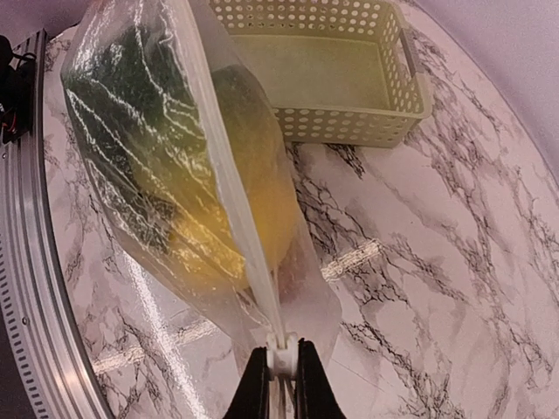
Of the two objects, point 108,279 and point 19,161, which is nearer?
point 108,279

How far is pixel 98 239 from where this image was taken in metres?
0.320

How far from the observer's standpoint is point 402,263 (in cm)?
30.8

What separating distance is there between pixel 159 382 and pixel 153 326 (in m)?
0.064

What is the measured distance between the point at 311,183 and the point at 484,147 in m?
0.264

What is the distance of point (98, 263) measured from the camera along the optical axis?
312mm

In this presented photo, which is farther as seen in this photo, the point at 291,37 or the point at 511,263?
the point at 291,37

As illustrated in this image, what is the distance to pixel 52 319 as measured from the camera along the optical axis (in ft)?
0.952

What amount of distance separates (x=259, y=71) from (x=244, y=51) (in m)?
0.047

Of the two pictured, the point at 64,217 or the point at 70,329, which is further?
the point at 64,217

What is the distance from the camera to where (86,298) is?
0.299m

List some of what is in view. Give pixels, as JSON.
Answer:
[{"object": "zipper", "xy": [234, 196]}]

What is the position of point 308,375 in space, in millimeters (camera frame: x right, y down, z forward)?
(10, 46, 73)

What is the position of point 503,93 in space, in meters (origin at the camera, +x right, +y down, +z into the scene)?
(0.396, -0.194, 0.385)

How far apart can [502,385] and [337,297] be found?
0.262 m

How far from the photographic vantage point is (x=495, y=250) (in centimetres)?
30.7

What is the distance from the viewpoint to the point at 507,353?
0.877ft

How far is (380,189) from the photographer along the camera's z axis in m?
0.333
